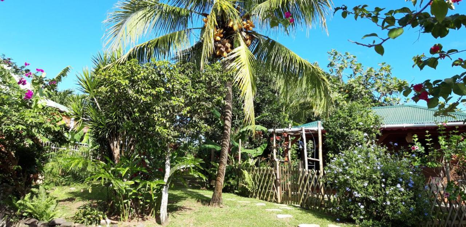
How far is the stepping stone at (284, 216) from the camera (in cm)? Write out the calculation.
Edge pixels: (276, 216), (292, 216)
Physical size ≈ 38.5 cm
Apparent size = 292 − 276 = 16 px
Focal length ≈ 300 px
Depth = focal length × physical size / apparent size = 300 × 38.5 / 16 = 721.9 cm
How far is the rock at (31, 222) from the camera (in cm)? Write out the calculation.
Edge pixels: (23, 222), (38, 222)
Physical size ≈ 30.5 cm
Apparent size = 38 − 23 = 15 px
Depth = focal length × physical size / apparent size = 300 × 30.5 / 15 = 610.0 cm
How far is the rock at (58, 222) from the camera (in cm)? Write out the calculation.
Edge pixels: (48, 224), (65, 219)
Physical size ≈ 36.7 cm
Apparent size = √((65 − 48)² + (224 − 219)²) = 18 px
Depth = focal length × physical size / apparent size = 300 × 36.7 / 18 = 611.7 cm
